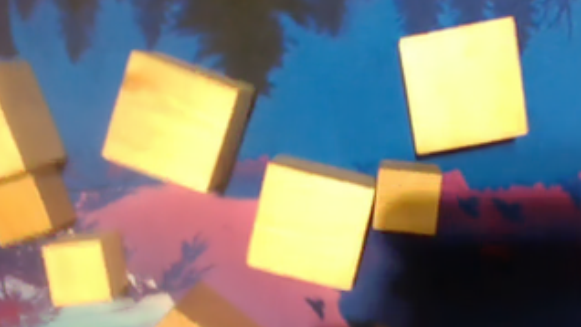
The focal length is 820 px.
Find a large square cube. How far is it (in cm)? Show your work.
Location: (315, 210)
Opposite edges: (258, 210), (365, 235)
Apparent span = sqrt((365 - 258)**2 + (235 - 210)**2) = 110 px
Actual span ~ 5.0 cm
Depth = focal length * actual span / apparent span = 820 * 5.0 / 110 = 37.3 cm
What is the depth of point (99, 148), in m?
0.422
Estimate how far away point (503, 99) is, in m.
0.358
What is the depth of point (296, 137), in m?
0.415
